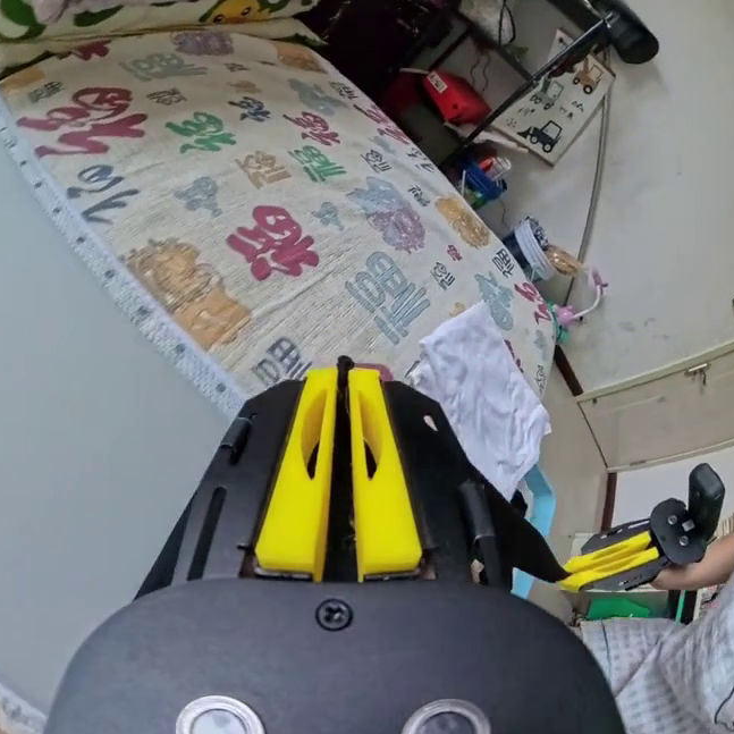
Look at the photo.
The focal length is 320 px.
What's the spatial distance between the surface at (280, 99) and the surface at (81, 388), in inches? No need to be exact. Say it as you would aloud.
thirty-eight inches
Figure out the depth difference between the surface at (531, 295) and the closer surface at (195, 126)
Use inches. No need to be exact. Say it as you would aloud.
twenty-eight inches
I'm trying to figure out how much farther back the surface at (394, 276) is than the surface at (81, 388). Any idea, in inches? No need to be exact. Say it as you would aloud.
eighteen inches
